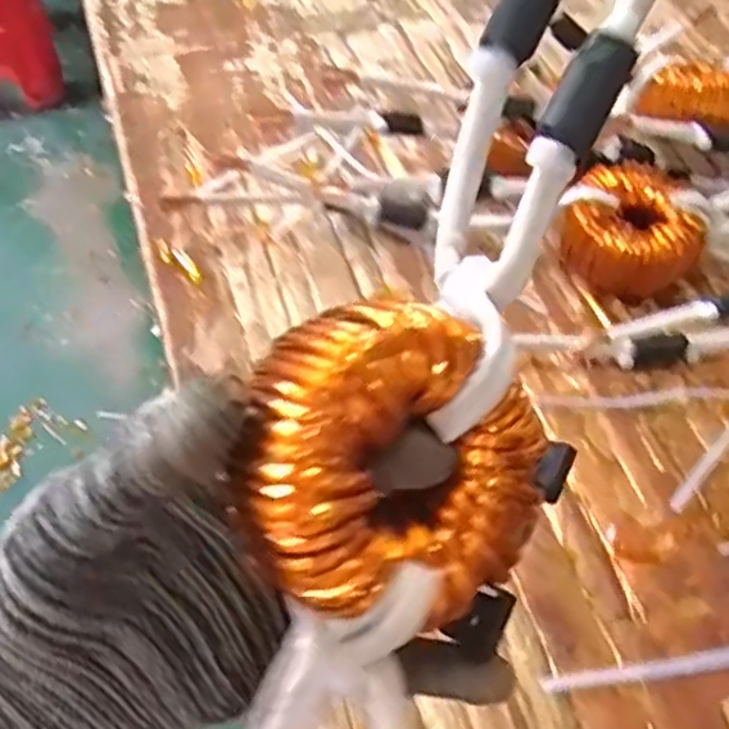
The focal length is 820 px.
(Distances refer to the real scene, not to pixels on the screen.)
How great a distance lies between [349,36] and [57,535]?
0.536 metres

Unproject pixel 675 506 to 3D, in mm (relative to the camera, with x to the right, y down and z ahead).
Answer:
(153, 70, 407)

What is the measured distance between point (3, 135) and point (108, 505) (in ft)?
5.016

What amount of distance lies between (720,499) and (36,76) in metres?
1.496

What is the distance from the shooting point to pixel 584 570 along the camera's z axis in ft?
1.280

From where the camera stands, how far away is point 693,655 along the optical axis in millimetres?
364

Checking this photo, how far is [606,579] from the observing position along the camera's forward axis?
38.8 cm

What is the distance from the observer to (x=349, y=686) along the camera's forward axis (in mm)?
205

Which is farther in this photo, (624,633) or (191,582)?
(624,633)

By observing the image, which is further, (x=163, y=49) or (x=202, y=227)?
(x=163, y=49)

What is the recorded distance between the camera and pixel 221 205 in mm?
502

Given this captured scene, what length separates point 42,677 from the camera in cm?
21.0

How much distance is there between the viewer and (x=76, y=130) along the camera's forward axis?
153.4 cm

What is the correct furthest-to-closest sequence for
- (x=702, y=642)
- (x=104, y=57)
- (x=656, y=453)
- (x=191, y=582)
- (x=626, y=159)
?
(x=104, y=57) > (x=626, y=159) > (x=656, y=453) > (x=702, y=642) > (x=191, y=582)

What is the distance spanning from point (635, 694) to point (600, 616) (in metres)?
0.036

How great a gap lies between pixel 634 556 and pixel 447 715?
0.120 m

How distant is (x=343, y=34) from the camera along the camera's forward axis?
0.640 meters

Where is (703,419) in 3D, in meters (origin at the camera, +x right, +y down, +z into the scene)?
(0.181, 0.029, 0.442)

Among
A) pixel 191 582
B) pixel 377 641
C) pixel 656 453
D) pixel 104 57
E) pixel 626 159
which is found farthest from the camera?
pixel 104 57

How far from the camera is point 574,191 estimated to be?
48.4cm

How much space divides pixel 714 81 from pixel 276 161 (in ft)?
0.902

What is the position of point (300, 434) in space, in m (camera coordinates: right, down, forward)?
(-0.014, 0.016, 0.183)
